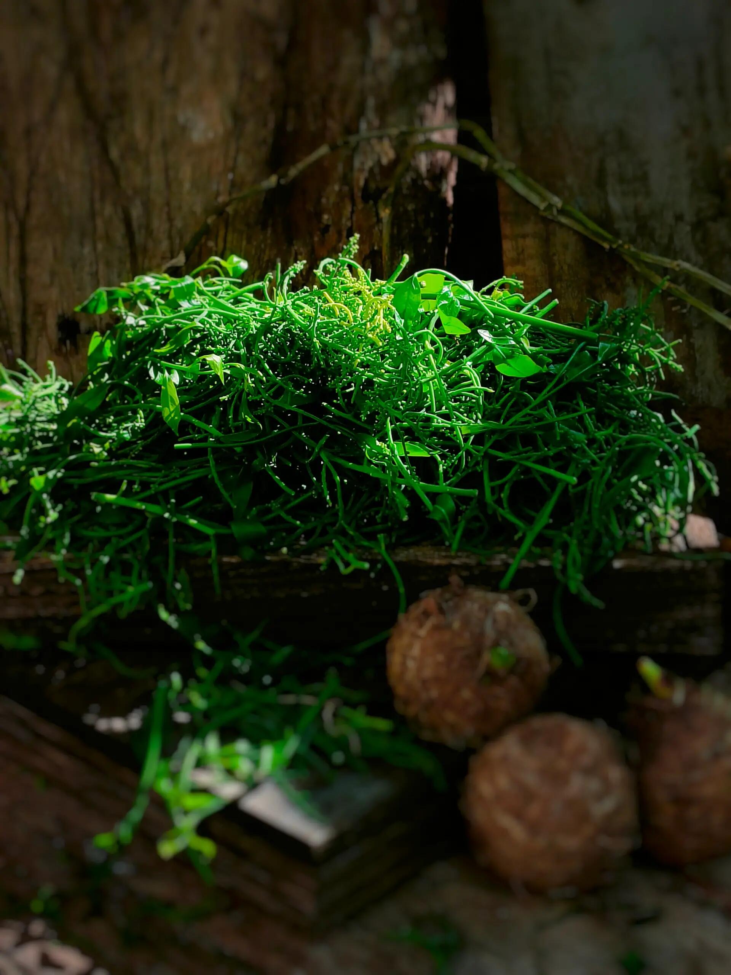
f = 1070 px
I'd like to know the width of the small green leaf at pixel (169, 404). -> roughly 1.3 centimeters
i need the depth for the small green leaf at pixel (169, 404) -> That's 73.8 centimeters.
